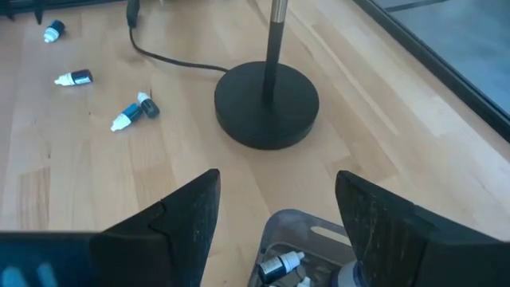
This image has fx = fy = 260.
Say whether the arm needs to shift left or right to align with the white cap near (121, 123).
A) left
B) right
A
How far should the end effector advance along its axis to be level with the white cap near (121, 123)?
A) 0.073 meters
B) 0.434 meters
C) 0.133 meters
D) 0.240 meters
D
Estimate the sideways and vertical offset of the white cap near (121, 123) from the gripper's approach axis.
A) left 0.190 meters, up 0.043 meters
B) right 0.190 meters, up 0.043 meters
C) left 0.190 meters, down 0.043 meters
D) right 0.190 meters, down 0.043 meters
C
